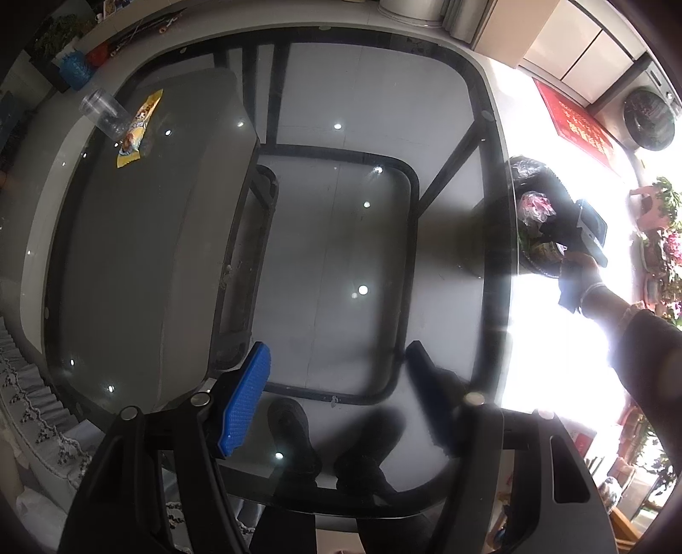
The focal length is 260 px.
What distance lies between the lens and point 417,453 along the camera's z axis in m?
0.621

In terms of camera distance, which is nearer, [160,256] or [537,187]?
[160,256]

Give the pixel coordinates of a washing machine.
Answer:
(650, 119)

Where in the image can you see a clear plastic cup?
(107, 115)

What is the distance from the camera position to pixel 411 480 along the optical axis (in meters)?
0.610

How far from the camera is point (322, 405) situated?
0.636 m

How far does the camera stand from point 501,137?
24.9cm

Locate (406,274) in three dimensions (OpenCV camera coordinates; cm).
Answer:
(18.1, -2.5, 66.0)

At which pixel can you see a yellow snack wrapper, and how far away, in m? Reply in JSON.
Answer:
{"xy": [139, 128], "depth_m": 0.230}

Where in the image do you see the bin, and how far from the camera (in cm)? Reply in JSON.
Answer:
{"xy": [533, 188], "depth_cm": 45.5}

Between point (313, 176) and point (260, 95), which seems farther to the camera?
point (313, 176)

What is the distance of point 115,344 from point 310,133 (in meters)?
0.764

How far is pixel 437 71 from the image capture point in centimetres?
77.4

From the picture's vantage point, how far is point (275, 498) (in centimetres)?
20.3

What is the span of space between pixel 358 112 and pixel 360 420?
944mm

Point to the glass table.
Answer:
(141, 264)

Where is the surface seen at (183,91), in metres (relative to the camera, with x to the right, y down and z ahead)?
(-0.266, -0.334, 0.301)

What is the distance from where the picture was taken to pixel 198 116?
0.961ft

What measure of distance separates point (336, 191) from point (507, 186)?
1.713ft

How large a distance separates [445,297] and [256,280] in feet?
1.674

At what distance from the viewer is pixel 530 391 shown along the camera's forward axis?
645 mm

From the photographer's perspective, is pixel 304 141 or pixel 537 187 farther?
pixel 304 141

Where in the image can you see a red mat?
(576, 128)
